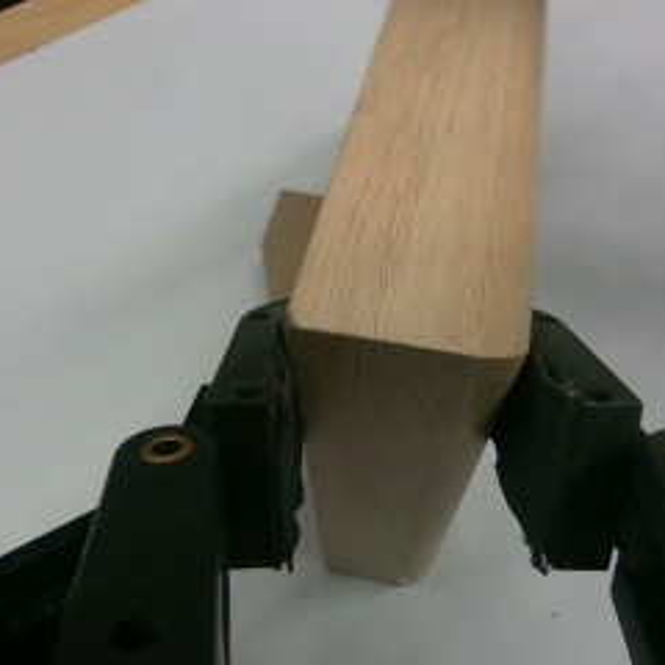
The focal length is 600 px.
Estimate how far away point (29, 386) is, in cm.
20.5
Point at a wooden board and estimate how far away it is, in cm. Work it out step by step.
Pixel: (411, 297)
Opposite edges: (299, 283), (531, 295)
Span in the image = √((531 - 299)² + (295 - 283)²) = 232 px
Physical span ≈ 3.0 cm
Distance from the camera = focal length × physical span / span in the image = 600 × 3.0 / 232 = 7.8 cm
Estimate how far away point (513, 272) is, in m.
0.079
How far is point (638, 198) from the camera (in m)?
0.246
